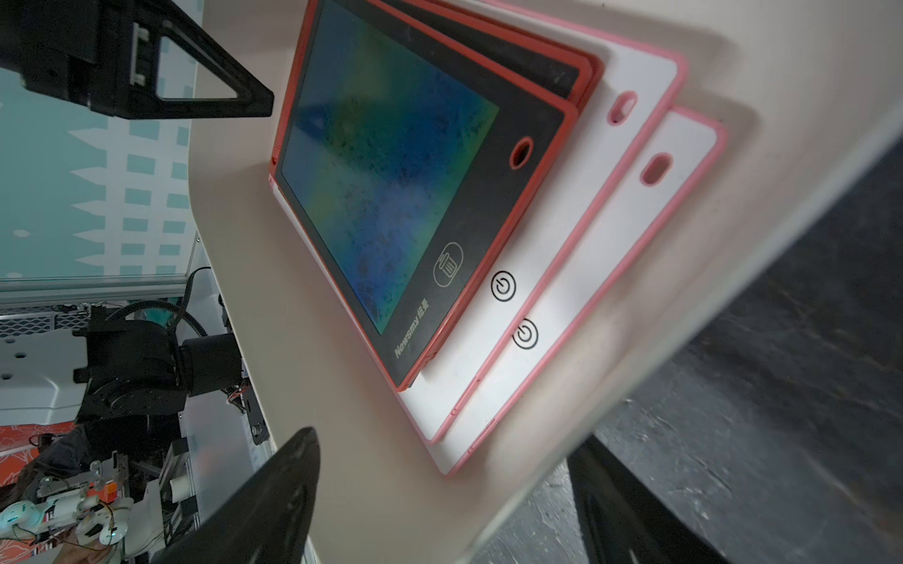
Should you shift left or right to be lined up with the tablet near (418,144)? Left
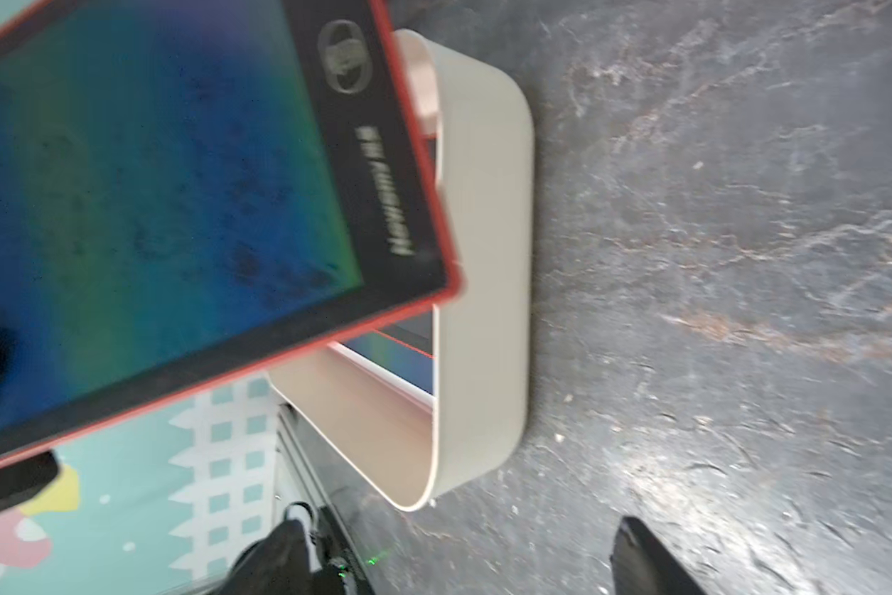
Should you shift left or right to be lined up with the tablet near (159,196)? Left
